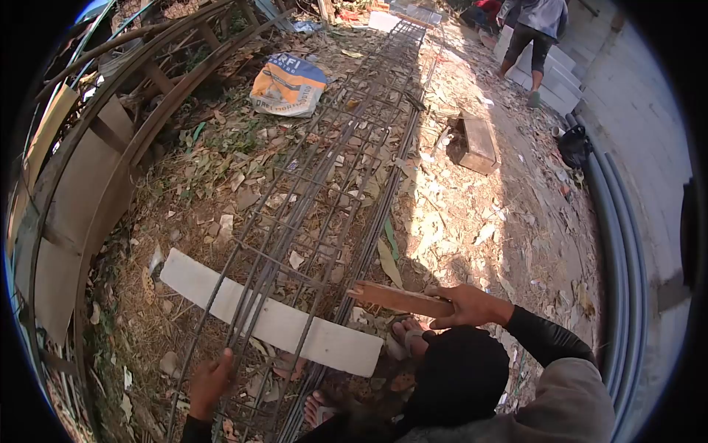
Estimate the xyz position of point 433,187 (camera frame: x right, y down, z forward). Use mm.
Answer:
(335, -195, 881)

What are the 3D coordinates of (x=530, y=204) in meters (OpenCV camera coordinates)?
(0.907, -0.153, 0.881)

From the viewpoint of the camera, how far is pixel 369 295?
17.94 inches

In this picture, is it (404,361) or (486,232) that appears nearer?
(404,361)

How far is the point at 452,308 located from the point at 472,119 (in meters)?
0.967

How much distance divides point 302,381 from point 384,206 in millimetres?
647

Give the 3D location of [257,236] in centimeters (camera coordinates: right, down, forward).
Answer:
(-31.8, 0.9, 71.7)

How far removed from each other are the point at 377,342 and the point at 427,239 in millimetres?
452

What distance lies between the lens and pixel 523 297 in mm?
707

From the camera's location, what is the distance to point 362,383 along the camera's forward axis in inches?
22.58

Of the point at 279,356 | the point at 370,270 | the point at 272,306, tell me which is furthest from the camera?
the point at 370,270

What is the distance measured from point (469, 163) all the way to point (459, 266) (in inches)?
18.82

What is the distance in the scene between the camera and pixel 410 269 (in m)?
0.736

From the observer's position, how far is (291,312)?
0.469 m

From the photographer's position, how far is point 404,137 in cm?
93.8

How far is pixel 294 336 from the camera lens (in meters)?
0.448

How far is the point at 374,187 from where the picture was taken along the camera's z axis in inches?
32.97

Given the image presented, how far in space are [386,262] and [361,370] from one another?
379 mm

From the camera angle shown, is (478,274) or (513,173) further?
(513,173)

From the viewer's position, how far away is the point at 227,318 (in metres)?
0.426

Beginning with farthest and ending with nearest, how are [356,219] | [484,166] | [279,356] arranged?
[484,166], [356,219], [279,356]

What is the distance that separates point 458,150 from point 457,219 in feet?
1.240
